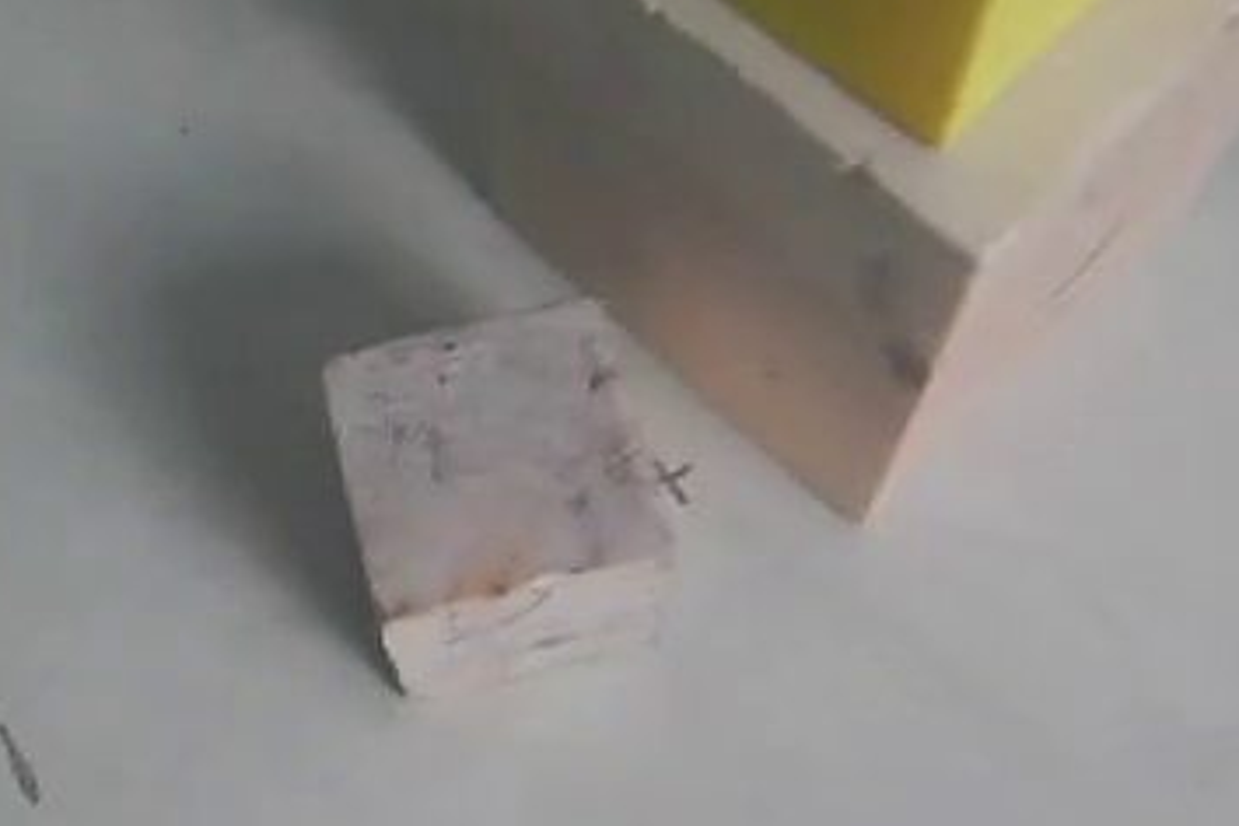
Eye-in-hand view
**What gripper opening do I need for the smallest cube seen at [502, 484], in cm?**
Around 3.9 centimetres.

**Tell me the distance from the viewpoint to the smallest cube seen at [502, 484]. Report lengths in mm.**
Around 223 millimetres.

